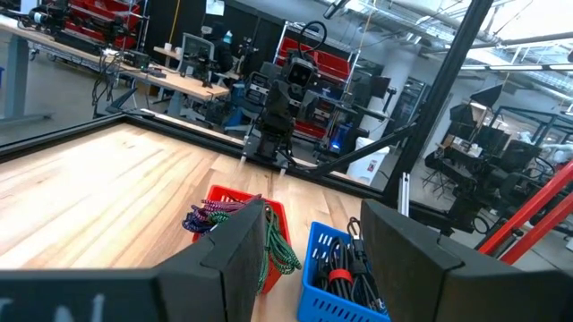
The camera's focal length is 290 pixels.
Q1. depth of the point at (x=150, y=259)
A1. ~13.1 in

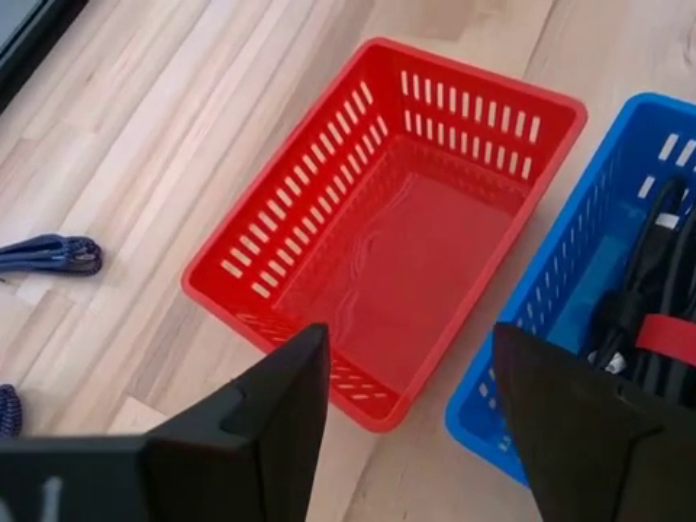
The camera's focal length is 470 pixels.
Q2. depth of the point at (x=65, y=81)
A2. ~15.1 in

